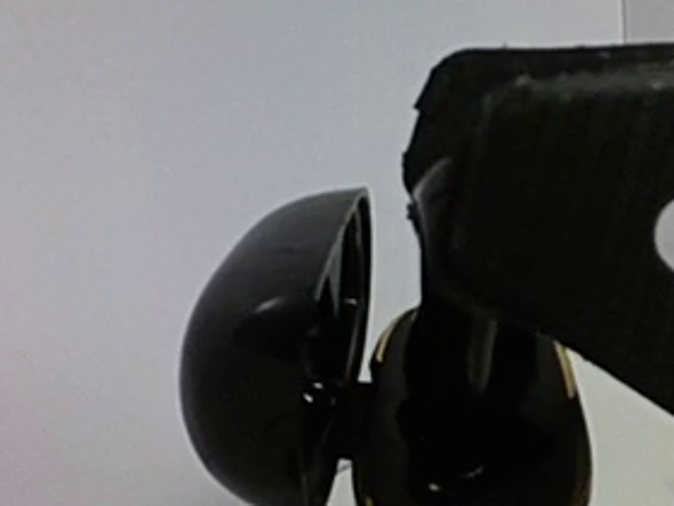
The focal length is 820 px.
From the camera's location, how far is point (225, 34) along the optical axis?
1.970ft

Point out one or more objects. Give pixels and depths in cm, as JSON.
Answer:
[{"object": "lid", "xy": [270, 352], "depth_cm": 7.8}]

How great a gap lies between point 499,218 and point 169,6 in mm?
554

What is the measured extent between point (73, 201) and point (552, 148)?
21.30 inches

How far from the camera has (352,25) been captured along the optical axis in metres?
0.67

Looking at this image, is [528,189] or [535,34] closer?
[528,189]

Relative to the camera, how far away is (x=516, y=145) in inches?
2.30

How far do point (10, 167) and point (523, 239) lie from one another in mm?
526

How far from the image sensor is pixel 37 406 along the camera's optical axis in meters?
0.57

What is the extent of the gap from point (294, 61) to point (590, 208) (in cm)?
60.5

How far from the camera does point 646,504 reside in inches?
24.11

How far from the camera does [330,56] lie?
26.13 inches

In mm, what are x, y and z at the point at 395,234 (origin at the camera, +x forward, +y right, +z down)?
(749, 54, -17)

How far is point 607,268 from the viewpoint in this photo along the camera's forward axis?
60 millimetres

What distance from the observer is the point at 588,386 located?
815 mm

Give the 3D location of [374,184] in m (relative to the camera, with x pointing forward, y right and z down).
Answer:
(0.722, 0.033, -0.061)

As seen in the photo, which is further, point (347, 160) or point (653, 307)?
point (347, 160)

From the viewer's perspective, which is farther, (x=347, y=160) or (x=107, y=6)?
(x=347, y=160)
